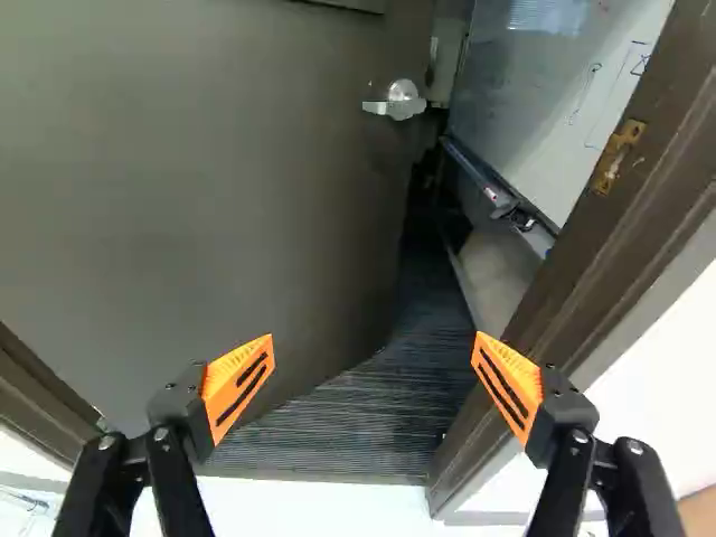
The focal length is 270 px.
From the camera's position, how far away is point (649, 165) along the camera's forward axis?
0.223m

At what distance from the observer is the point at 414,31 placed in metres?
0.552

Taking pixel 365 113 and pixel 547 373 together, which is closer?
pixel 547 373

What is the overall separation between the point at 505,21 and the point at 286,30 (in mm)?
1239

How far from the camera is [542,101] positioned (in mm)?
876

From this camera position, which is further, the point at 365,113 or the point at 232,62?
the point at 365,113

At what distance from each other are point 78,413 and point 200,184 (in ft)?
1.970

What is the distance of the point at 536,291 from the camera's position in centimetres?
36.6

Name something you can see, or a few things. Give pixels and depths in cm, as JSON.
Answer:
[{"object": "whiteboard", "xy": [558, 84], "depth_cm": 78.8}, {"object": "door leaf", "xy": [200, 191], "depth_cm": 49.4}, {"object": "handle", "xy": [398, 101], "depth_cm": 57.8}]

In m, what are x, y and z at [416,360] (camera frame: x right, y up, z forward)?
(0.232, -0.378, 1.244)

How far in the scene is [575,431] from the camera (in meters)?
0.107

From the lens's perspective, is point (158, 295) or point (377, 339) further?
point (377, 339)

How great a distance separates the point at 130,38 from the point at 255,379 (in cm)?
48.9

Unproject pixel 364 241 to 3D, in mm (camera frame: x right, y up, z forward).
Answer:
(-9, 118, 813)

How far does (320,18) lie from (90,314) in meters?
0.680

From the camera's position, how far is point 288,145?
53.6 centimetres

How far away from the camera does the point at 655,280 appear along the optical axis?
225mm

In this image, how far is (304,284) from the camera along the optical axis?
30.40 inches
